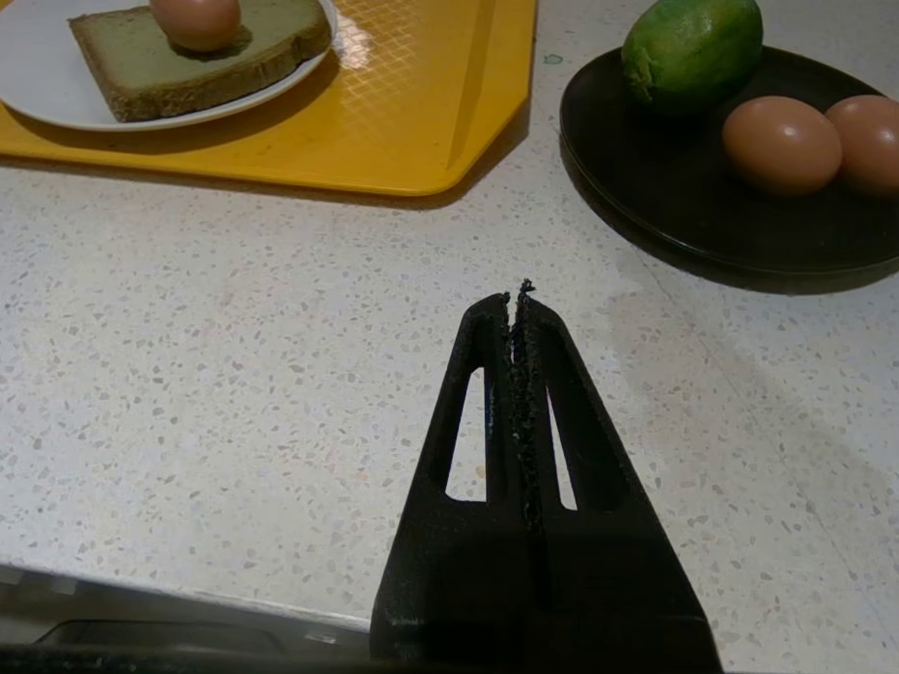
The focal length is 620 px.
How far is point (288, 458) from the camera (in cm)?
23.1
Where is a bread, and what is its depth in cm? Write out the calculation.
Pixel: (157, 80)
Edge pixels: (90, 71), (331, 33)
Span in the image = √((331 - 90)² + (71 - 33)²) = 244 px
Real span ≈ 12.9 cm
Distance from the camera = focal length × real span / span in the image = 620 × 12.9 / 244 = 32.8 cm
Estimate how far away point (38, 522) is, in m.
0.214
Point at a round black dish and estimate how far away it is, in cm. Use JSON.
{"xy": [651, 160], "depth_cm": 31.8}
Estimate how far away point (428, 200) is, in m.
0.311
